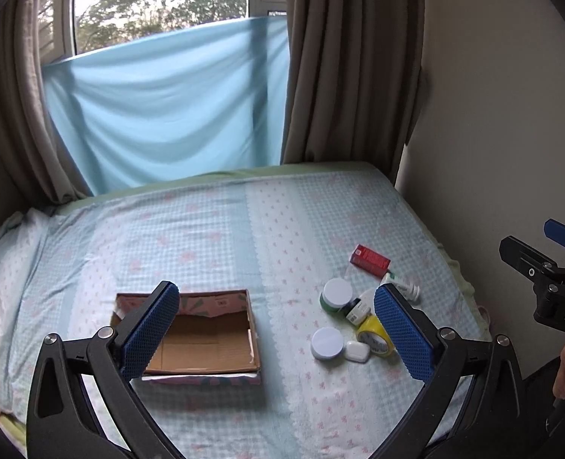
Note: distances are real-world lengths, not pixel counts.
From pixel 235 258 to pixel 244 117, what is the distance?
698mm

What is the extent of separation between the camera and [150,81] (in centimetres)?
73.5

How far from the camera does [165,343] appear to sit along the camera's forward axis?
453 millimetres

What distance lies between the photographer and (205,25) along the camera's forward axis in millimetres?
631

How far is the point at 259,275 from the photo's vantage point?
60.1cm

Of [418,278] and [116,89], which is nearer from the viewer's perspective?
[418,278]

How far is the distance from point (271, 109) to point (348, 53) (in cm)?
45.5

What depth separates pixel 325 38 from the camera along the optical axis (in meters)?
0.607

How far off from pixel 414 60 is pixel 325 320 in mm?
995

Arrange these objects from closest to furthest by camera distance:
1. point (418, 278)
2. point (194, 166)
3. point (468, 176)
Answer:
point (418, 278) → point (468, 176) → point (194, 166)

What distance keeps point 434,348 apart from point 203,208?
2.565 ft

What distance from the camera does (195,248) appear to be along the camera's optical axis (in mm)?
654

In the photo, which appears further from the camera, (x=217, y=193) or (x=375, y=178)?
(x=375, y=178)

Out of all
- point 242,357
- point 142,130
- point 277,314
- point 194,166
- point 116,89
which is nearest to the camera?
point 242,357

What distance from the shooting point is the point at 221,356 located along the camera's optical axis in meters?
0.449

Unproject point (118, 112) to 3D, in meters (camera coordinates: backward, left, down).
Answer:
(-0.777, 0.762, -0.536)

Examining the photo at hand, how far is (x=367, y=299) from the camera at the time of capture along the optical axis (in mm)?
540

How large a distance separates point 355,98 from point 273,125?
0.422 m

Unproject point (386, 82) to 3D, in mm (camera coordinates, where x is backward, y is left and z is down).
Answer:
(-769, -447, -615)

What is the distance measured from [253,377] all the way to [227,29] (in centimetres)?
114.5

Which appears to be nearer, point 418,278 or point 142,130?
point 418,278

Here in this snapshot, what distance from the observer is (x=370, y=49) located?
2.154 feet

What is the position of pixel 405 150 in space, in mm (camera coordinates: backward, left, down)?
(-959, -597, -372)
